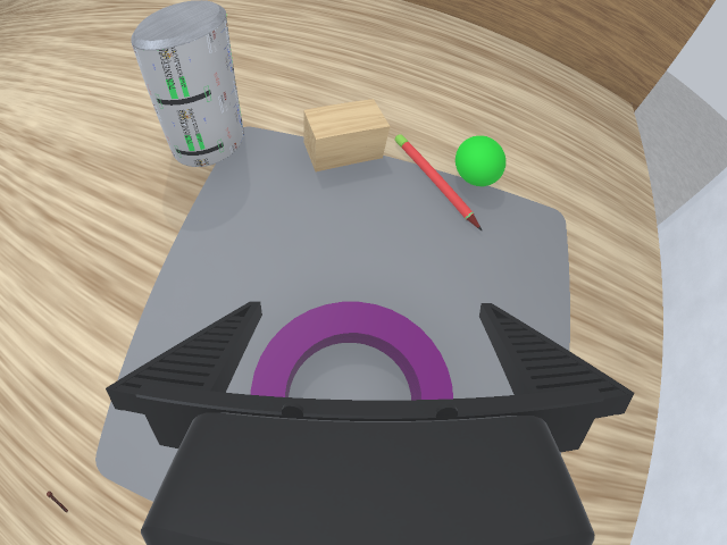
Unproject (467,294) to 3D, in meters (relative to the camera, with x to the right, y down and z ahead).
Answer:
(0.074, 0.016, 0.255)

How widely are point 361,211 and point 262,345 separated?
12.1 centimetres

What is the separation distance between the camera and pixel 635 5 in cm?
30.4

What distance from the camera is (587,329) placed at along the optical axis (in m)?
0.26

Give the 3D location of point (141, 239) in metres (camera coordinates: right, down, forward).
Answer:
(-0.169, -0.026, 0.245)

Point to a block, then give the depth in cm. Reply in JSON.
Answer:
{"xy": [344, 134], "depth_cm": 25.6}

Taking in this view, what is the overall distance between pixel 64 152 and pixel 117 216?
129 mm

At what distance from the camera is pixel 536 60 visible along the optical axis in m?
0.43

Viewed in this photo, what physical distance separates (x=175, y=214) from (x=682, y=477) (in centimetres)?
70.1

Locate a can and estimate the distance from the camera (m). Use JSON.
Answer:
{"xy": [191, 80], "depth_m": 0.196}

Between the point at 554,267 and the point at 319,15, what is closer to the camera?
the point at 554,267

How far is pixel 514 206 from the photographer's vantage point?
295mm

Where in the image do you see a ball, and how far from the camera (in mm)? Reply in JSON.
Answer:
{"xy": [481, 160], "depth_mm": 264}

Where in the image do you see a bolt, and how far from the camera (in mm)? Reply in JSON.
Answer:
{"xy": [53, 499], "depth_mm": 153}

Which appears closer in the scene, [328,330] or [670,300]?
[328,330]

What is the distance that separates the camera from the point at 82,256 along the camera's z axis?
0.23m

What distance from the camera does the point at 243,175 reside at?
0.903ft

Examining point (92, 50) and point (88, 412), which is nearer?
point (88, 412)

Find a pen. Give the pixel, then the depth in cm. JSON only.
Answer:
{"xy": [437, 181], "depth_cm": 28.6}

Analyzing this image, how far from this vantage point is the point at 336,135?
255mm

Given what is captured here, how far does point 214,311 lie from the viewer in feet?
0.75

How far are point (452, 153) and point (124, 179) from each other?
29.3cm
